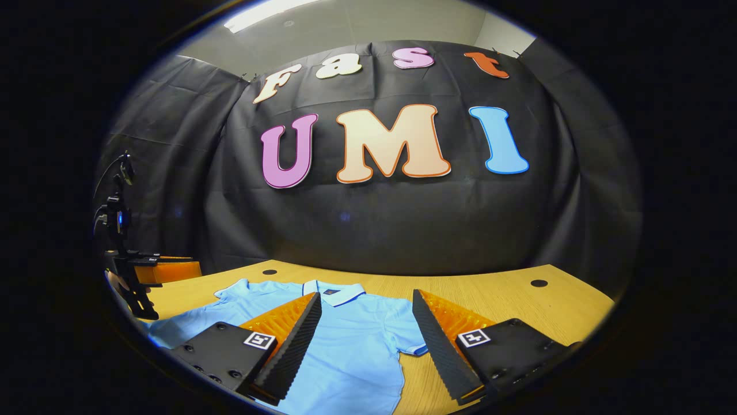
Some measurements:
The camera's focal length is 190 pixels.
<question>quick q: the table at (506,300) under 0.2m from the cam? Answer yes or no.</question>
<answer>no</answer>
<question>quick q: the spot at (337,106) under 0.9m from the cam? Answer yes or no.</question>
<answer>yes</answer>
<question>quick q: the spot at (407,192) under 0.7m from the cam? Answer yes or no.</question>
<answer>yes</answer>
<question>quick q: the spot at (212,206) under 0.3m from the cam? Answer yes or no.</question>
<answer>no</answer>
<question>quick q: the spot at (331,237) under 0.4m from the cam? Answer yes or no.</question>
<answer>no</answer>
<question>quick q: the spot at (356,187) under 0.4m from the cam? Answer yes or no.</question>
<answer>no</answer>
<question>Distance of the spot at (435,149) from the lens?</question>
<answer>approximately 0.526m</answer>
